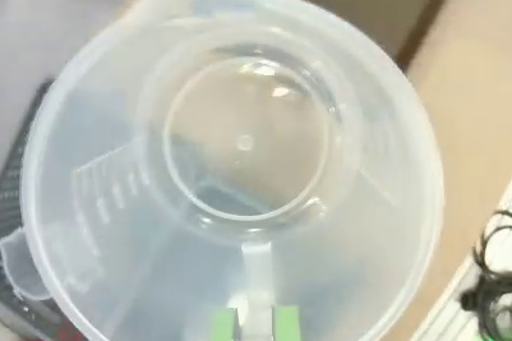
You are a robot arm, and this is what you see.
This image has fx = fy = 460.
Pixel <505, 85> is 0 inches above the table.
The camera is 24 inches above the table.
